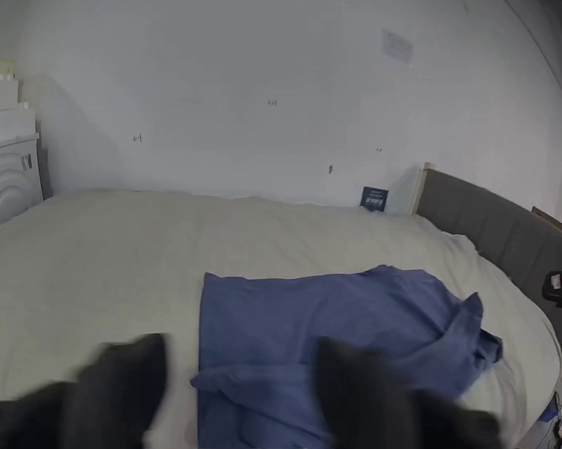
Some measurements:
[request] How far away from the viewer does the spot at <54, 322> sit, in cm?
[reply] ~22.4 cm
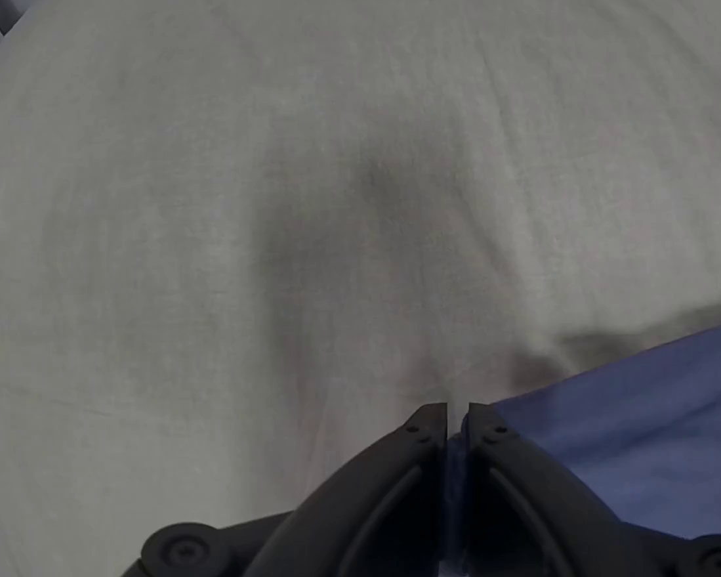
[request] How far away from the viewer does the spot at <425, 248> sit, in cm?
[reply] ~15.7 cm
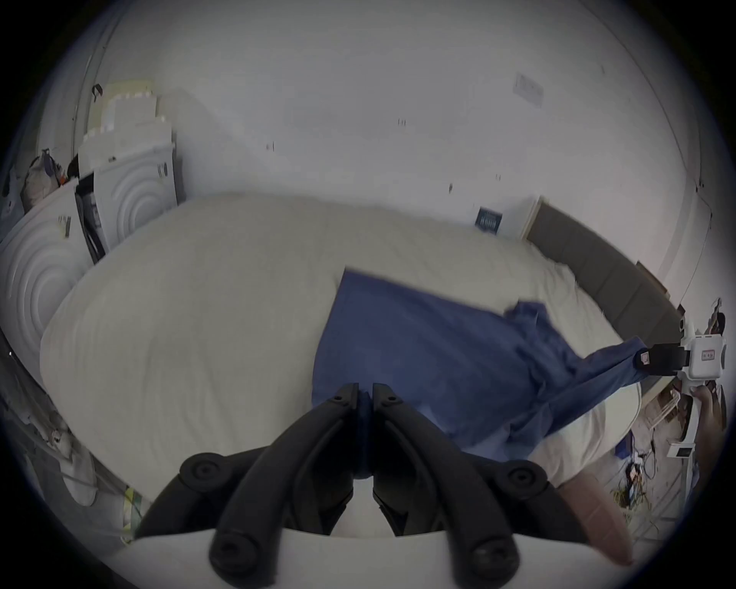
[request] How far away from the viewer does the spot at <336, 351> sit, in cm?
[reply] ~32.9 cm
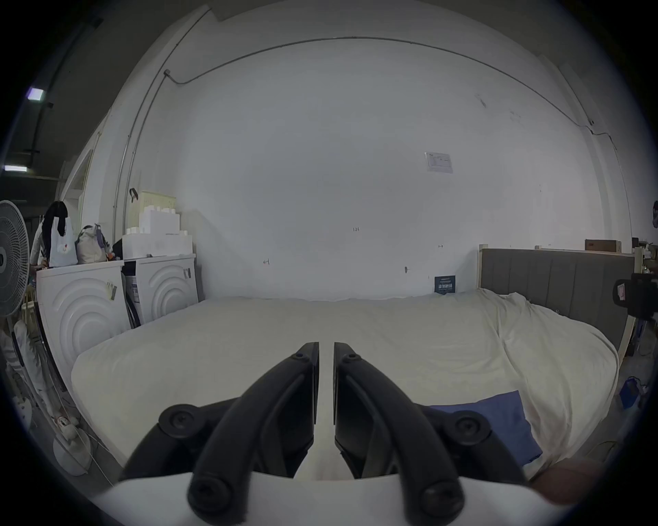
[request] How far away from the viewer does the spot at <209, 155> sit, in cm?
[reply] ~132.7 cm
